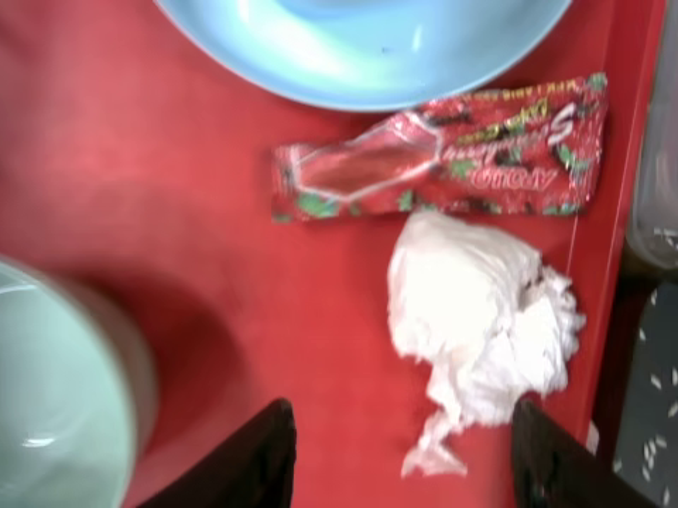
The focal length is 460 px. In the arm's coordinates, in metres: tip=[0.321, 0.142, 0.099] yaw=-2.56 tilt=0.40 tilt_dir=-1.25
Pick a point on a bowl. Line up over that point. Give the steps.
Bowl: at (54, 364)
Spot straight below the gripper: (376, 321)
Error right in the image: about -0.136 m
Error up in the image: about -0.017 m
Image right, in the arm's axes = (cos(yaw), sin(yaw)) = (cos(-2.56), sin(-2.56)) = (-0.836, -0.549)
Image up, in the arm's axes = (-sin(yaw), cos(yaw)) = (0.549, -0.836)
Move = error right * image right + error up * image up = -0.136 * (-0.836, -0.549) + (-0.017) * (0.549, -0.836) = (0.104, 0.089) m
Goal = tip + move = (0.321, 0.142) + (0.104, 0.089) = (0.425, 0.231) m
Length of the move = sqrt(0.104^2 + 0.089^2) = 0.137 m
Lined up before the move (within 0.02 m)? 0.137 >= 0.02, so no
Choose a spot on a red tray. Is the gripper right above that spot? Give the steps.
Red tray: at (116, 136)
Spot straight below the gripper: (376, 321)
Error right in the image: about -0.108 m
Error up in the image: about 0.078 m
Image right, in the arm's axes = (cos(yaw), sin(yaw)) = (cos(-2.56), sin(-2.56)) = (-0.836, -0.549)
Image up, in the arm's axes = (-sin(yaw), cos(yaw)) = (0.549, -0.836)
Move = error right * image right + error up * image up = -0.108 * (-0.836, -0.549) + 0.078 * (0.549, -0.836) = (0.133, -0.006) m
Goal = tip + move = (0.321, 0.142) + (0.133, -0.006) = (0.454, 0.136) m
Length of the move = sqrt(0.133^2 + (-0.006)^2) = 0.133 m
Lined up (within 0.02 m)? 0.133 >= 0.02, so no
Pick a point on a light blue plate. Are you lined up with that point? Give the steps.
Light blue plate: at (355, 55)
Spot straight below the gripper: (376, 321)
Error right in the image: about -0.009 m
Error up in the image: about 0.111 m
Image right, in the arm's axes = (cos(yaw), sin(yaw)) = (cos(-2.56), sin(-2.56)) = (-0.836, -0.549)
Image up, in the arm's axes = (-sin(yaw), cos(yaw)) = (0.549, -0.836)
Move = error right * image right + error up * image up = -0.009 * (-0.836, -0.549) + 0.111 * (0.549, -0.836) = (0.068, -0.088) m
Goal = tip + move = (0.321, 0.142) + (0.068, -0.088) = (0.389, 0.054) m
Length of the move = sqrt(0.068^2 + (-0.088)^2) = 0.111 m
Lined up (within 0.02 m)? 0.111 >= 0.02, so no
